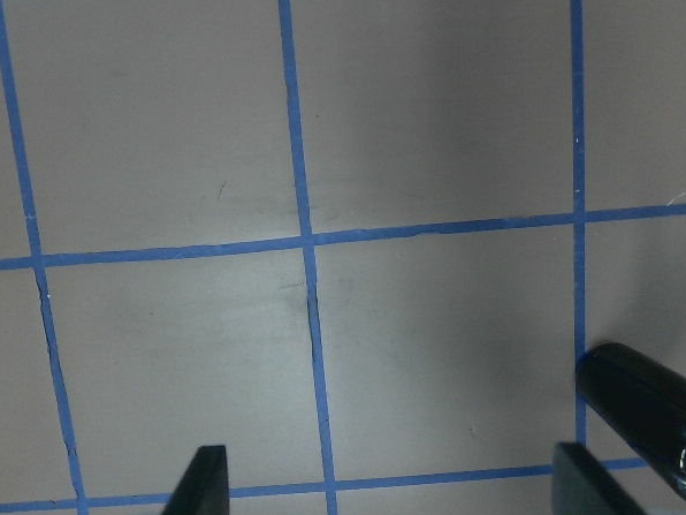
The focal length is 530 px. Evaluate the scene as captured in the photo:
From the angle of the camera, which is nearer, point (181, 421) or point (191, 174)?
point (191, 174)

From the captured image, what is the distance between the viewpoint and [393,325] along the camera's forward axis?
483mm

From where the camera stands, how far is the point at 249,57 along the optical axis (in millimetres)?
448

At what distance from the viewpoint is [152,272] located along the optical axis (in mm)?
477

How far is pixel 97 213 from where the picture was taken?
0.47m

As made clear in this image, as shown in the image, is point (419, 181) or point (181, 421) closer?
point (419, 181)

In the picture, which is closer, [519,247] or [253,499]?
[519,247]

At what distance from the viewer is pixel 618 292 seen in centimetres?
47.7

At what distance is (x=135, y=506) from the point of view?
51.3 centimetres

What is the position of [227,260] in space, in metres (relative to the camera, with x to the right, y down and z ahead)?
(-0.103, 0.003, 0.475)

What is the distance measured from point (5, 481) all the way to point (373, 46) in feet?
1.74

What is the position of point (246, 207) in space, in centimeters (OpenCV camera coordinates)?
(-8.4, -4.3, 46.7)

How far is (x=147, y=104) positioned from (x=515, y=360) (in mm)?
395

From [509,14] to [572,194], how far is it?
16.0cm

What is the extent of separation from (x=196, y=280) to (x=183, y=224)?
0.169ft

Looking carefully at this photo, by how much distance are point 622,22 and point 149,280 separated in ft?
1.51

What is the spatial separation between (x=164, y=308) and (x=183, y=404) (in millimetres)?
94

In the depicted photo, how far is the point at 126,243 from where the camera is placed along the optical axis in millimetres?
473

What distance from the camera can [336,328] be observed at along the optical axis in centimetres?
48.4

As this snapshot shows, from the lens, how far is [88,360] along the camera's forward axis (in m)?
0.49

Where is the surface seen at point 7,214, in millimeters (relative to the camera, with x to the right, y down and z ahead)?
(-295, -38, 470)
